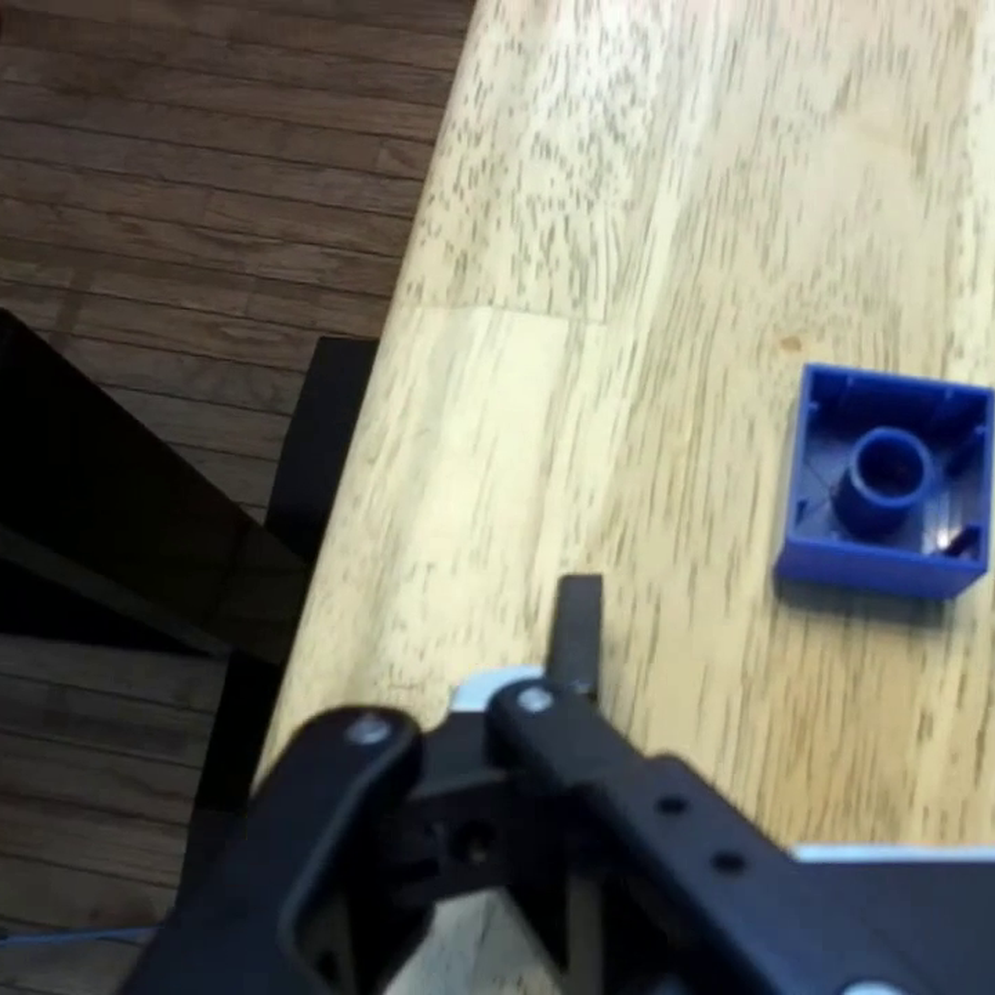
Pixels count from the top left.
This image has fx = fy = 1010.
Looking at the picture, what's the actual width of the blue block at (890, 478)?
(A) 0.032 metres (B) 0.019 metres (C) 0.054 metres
(A)
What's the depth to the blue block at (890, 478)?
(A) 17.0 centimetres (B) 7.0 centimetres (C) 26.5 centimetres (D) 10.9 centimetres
(A)
